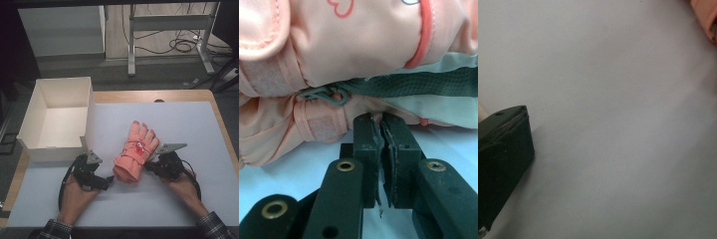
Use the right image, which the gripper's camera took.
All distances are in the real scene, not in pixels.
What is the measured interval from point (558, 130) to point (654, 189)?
0.164ft

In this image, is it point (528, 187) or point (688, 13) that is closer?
point (528, 187)

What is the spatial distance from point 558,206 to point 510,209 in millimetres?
18

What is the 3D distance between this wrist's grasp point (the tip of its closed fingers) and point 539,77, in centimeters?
6.0

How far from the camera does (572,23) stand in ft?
0.412

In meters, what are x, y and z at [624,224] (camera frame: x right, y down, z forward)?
(0.011, 0.041, 0.084)

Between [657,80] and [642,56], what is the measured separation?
0.016 m

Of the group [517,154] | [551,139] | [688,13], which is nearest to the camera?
[517,154]

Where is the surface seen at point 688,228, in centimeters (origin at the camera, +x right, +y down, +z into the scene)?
(3.6, 4.3, 8.1)

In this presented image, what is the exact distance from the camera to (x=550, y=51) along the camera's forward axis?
11.9cm

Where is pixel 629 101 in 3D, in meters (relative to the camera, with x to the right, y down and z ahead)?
(0.015, -0.009, 0.104)

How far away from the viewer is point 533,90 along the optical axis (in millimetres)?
111

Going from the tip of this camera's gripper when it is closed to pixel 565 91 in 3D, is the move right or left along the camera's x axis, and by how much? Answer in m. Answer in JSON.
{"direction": "left", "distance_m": 0.039}

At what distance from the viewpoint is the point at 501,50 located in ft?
0.399

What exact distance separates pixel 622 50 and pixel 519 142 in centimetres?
7.2

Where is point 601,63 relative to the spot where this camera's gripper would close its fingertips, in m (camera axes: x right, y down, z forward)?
(-0.022, -0.036, 0.003)

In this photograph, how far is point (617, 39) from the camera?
11.9 cm

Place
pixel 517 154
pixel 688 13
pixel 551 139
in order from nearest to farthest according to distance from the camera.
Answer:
pixel 517 154 → pixel 551 139 → pixel 688 13

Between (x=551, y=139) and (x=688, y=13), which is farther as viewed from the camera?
(x=688, y=13)

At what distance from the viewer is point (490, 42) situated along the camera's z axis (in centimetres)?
12.4

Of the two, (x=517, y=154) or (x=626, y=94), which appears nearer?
(x=517, y=154)

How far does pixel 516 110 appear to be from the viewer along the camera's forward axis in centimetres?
8.2

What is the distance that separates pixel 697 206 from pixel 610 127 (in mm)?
50

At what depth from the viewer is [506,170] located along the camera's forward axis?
7.0 cm

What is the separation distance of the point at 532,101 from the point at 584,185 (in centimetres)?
4.8

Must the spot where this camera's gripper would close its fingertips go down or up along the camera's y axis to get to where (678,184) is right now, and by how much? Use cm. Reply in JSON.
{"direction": "down", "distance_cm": 2.1}

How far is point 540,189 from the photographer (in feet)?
0.301
